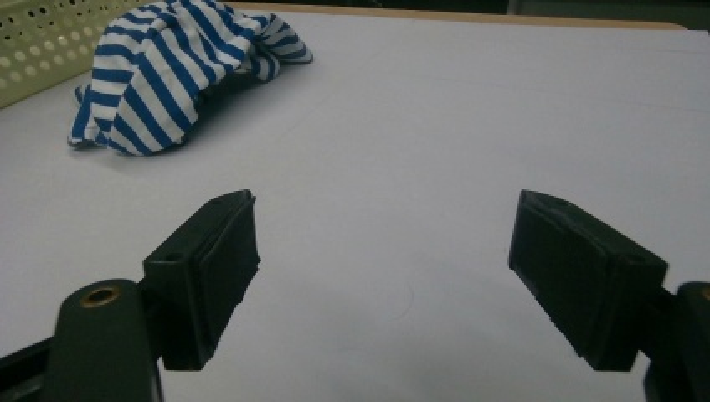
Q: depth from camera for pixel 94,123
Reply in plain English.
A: It's 0.287 meters away.
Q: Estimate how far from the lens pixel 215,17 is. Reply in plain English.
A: Around 0.297 meters.
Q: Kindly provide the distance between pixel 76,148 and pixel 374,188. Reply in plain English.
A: Estimated: 0.257 meters.
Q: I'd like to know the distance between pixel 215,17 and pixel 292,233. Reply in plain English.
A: Close to 0.210 meters.
